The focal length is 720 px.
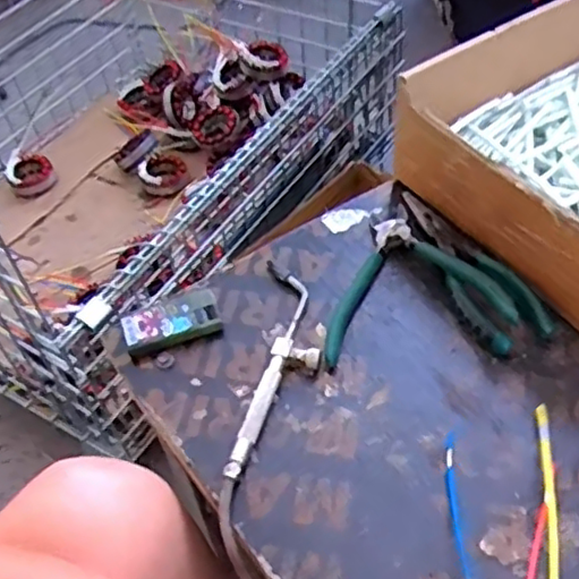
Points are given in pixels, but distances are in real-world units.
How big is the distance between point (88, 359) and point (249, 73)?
0.702 metres

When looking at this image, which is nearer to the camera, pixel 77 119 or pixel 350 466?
pixel 350 466

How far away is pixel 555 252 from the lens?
45.2 centimetres

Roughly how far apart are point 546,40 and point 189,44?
103.4 centimetres

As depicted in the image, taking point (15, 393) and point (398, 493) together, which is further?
point (15, 393)

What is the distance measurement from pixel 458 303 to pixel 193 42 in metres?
1.155

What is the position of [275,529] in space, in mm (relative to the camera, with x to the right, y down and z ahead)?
(-8, 137, 405)

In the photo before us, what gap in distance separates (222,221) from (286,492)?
1.958 ft

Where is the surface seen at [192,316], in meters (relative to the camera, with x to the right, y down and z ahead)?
(-0.068, 0.019, 0.499)

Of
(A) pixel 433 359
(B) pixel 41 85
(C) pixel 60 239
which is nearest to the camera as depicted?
(A) pixel 433 359

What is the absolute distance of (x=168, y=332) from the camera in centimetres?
49.5

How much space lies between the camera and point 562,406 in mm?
450

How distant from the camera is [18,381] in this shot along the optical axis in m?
1.067

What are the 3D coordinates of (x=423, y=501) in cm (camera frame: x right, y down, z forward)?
(7.8, 12.3, 41.2)

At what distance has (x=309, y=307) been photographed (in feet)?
1.678

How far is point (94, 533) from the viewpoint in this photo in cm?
36.5

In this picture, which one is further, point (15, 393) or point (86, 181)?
point (86, 181)

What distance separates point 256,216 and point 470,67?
0.519 meters

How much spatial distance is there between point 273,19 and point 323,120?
416 millimetres

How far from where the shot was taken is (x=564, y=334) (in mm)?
483

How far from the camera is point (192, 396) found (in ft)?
1.552

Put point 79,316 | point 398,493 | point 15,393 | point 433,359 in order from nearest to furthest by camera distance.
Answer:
point 398,493 → point 433,359 → point 79,316 → point 15,393

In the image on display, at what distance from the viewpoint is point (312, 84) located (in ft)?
3.465
